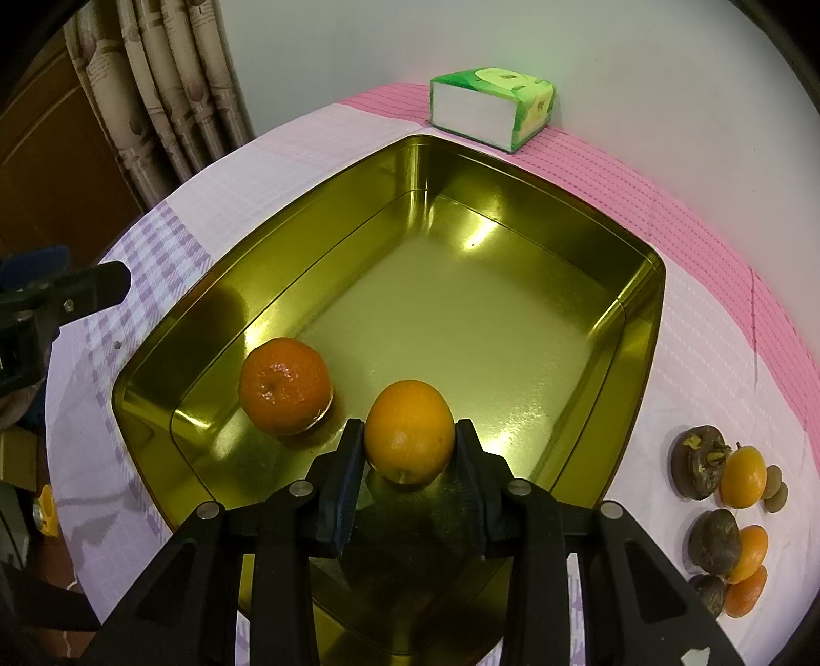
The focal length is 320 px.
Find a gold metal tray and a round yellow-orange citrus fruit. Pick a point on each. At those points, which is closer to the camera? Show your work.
Gold metal tray: pixel (434, 262), depth ≈ 18.1 cm
Round yellow-orange citrus fruit: pixel (408, 426), depth ≈ 10.3 cm
Comparison: 10.3 < 18.1
Answer: round yellow-orange citrus fruit
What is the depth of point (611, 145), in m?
0.257
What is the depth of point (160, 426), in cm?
12.3
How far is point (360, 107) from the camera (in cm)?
31.0
